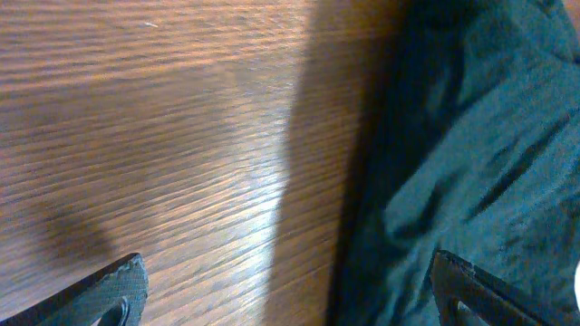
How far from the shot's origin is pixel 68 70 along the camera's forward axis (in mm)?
99

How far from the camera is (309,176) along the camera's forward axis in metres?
0.15

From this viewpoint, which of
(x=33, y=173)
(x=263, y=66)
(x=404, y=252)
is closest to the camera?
(x=33, y=173)

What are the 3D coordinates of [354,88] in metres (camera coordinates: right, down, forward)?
(0.034, -0.040, 0.156)

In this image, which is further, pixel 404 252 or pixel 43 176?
pixel 404 252

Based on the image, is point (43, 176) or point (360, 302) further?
point (360, 302)

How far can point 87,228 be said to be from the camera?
0.11m

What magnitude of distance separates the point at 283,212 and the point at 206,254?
41mm

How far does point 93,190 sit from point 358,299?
0.470ft

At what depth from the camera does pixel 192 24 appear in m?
0.12

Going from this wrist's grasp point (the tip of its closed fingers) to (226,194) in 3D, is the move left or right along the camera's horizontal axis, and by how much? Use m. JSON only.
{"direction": "left", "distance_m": 0.028}

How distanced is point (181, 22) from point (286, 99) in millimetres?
54

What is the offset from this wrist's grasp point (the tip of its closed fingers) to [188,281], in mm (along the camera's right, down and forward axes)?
(-45, 18, 34)

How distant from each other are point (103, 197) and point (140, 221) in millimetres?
16

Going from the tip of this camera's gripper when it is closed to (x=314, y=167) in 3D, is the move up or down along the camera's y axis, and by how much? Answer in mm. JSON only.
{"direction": "up", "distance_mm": 32}

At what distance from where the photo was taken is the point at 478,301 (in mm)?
72

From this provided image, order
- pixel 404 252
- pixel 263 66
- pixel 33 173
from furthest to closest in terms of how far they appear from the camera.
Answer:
pixel 404 252 > pixel 263 66 > pixel 33 173

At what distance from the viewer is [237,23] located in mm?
123

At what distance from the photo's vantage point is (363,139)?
0.537 feet

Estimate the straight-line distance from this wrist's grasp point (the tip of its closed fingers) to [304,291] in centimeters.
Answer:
7.5

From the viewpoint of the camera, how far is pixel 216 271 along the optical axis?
135mm

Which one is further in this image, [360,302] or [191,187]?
[360,302]

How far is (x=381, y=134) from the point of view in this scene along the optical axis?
164mm

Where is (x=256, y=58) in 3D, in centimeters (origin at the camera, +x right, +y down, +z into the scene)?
(-1.6, -4.6, 12.9)

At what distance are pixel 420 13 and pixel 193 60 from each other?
0.12 meters

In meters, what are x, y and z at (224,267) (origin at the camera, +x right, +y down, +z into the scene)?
(-0.031, 0.048, 0.137)
